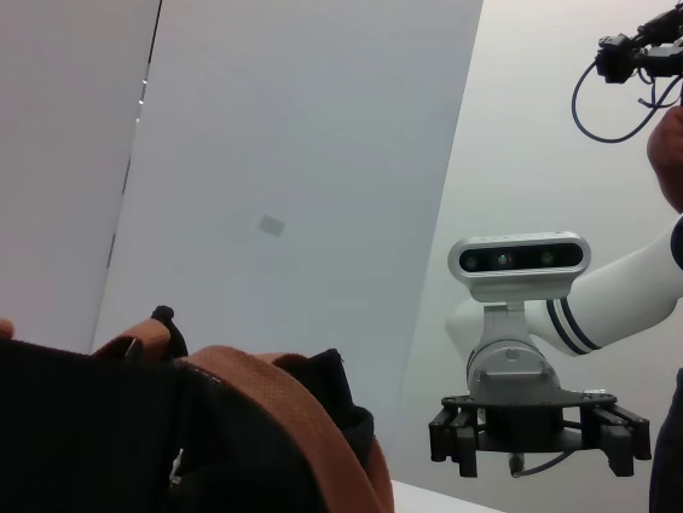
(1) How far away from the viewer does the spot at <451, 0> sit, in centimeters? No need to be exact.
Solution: ~91 cm
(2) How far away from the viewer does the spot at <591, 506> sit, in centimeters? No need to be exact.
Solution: ~252 cm
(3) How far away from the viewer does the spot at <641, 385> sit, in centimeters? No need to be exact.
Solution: ~247 cm
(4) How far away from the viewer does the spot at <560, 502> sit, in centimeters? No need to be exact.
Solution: ~253 cm
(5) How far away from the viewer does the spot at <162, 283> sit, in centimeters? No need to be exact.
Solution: ~94 cm
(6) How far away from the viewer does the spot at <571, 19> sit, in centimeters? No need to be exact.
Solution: ~231 cm
